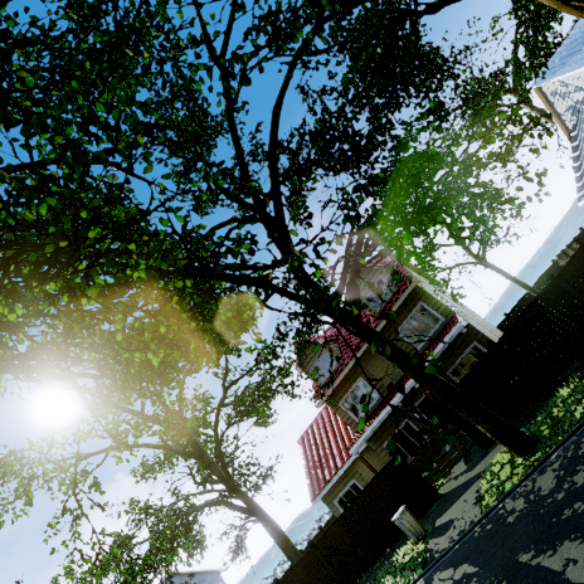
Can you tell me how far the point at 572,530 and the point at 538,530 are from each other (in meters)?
1.04

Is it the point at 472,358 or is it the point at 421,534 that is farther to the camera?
the point at 472,358

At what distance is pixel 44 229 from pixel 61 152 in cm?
1032

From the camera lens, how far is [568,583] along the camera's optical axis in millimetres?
5132

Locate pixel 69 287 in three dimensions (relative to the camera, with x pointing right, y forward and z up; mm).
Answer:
(-3750, 6797, 70)

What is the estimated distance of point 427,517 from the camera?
546 inches

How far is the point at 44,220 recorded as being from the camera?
648cm

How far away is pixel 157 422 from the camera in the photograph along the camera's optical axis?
20.8 meters

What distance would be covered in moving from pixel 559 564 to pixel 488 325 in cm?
1969

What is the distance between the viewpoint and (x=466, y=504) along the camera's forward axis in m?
11.3

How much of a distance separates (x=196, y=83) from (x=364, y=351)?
15.9 m

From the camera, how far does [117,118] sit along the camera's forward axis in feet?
20.2

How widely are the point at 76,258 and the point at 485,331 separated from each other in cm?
1817

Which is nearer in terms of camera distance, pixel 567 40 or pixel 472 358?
pixel 472 358

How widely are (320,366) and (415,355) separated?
1784 centimetres

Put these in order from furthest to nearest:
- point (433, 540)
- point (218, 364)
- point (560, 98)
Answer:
point (560, 98) → point (433, 540) → point (218, 364)

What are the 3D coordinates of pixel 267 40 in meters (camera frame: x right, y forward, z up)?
(-0.46, 7.64, 4.73)

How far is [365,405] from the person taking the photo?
4.88 meters

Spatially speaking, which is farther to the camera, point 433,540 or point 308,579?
point 308,579

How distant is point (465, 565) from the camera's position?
8.37m

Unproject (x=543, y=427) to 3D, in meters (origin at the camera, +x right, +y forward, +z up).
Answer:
(6.63, 10.60, -3.58)

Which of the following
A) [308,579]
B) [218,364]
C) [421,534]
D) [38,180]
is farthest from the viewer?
[308,579]

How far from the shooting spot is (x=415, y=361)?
4617 mm
